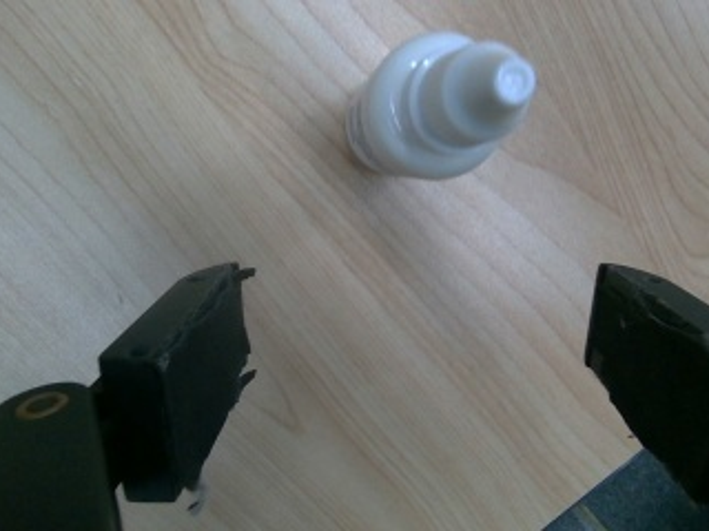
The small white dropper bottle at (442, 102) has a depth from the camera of 78 millimetres.
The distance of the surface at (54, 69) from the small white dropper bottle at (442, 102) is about 114 millimetres.
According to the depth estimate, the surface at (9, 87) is 133 millimetres from the camera.
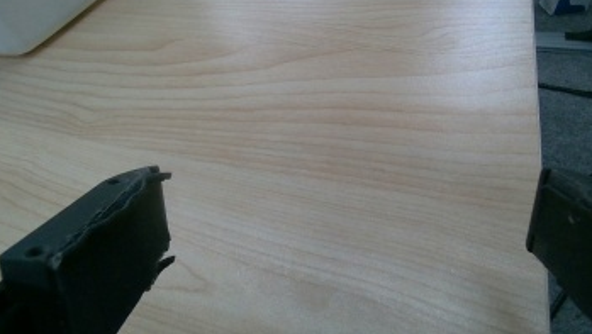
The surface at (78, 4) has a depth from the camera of 263 millimetres.
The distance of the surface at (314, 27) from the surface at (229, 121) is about 80 millimetres.
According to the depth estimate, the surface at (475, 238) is 114 millimetres from the camera.
